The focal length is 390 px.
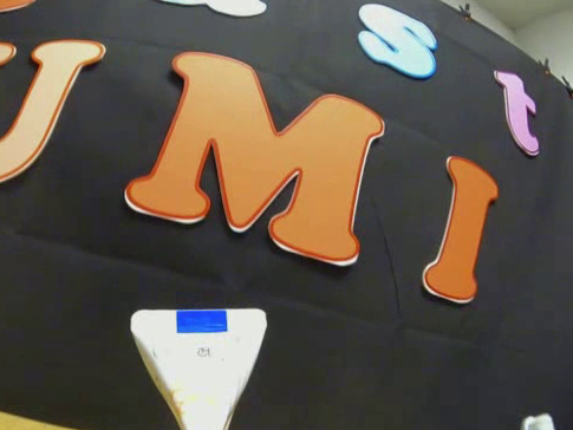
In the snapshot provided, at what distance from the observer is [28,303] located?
1.485 ft

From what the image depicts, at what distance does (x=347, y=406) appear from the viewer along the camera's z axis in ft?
1.984

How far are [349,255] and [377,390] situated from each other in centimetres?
29.5

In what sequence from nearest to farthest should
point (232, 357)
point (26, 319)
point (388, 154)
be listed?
1. point (232, 357)
2. point (26, 319)
3. point (388, 154)

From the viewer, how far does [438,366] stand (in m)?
0.686

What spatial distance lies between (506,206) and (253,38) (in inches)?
26.77

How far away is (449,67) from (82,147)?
2.778ft

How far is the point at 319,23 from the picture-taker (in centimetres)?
72.8

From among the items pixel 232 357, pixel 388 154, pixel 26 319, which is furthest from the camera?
pixel 388 154

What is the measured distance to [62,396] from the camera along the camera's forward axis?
0.448m

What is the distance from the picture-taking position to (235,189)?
577 mm

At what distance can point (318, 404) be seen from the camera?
0.591 meters

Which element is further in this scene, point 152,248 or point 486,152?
point 486,152

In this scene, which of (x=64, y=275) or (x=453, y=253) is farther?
(x=453, y=253)

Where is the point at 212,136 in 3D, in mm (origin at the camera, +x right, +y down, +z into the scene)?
(-111, -143, 580)

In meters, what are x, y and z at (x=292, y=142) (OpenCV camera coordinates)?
(0.014, -0.138, 0.625)

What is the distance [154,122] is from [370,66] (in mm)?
470

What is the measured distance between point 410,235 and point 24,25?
85.7 cm

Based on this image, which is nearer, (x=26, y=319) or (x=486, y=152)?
(x=26, y=319)

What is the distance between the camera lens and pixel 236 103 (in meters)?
0.606

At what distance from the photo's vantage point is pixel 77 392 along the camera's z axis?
45.9 cm

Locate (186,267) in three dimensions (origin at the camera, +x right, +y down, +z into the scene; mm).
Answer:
(-149, 88, 542)

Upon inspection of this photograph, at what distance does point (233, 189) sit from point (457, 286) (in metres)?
0.496
